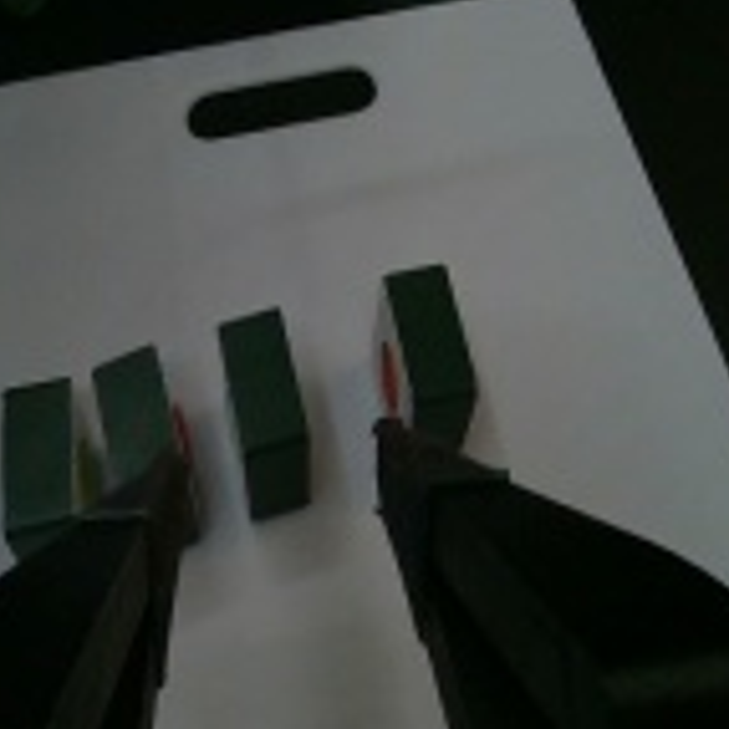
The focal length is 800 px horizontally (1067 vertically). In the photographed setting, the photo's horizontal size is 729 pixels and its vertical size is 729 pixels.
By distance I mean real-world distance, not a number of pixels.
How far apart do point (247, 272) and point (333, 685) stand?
0.114 metres

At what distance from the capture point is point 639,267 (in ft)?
0.985

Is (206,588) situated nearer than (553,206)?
Yes

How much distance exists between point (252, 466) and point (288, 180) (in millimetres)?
109

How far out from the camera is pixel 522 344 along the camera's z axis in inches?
11.22

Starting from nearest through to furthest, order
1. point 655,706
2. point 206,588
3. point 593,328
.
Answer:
1. point 655,706
2. point 206,588
3. point 593,328

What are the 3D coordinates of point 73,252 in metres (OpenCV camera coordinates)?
(-0.108, -0.031, 0.288)

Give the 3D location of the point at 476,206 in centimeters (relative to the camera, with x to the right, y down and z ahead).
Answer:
(4.1, -4.5, 30.6)

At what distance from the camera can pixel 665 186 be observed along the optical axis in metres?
0.316

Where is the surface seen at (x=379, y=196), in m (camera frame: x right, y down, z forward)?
(0.005, -0.048, 0.306)

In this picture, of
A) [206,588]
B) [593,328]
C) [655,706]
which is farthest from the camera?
[593,328]

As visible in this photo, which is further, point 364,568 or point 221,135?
point 221,135

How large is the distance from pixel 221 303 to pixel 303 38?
4.11 inches

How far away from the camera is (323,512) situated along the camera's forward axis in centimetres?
25.6

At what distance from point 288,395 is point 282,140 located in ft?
0.372

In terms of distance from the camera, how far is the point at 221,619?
240 millimetres

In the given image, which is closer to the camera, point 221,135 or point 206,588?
point 206,588

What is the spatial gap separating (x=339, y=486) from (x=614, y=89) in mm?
173

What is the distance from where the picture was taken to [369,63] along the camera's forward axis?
0.332 m

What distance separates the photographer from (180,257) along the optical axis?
0.950 feet

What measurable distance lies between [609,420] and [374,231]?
0.095 m

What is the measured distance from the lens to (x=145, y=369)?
22.7 cm

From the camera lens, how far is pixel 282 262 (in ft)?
0.956
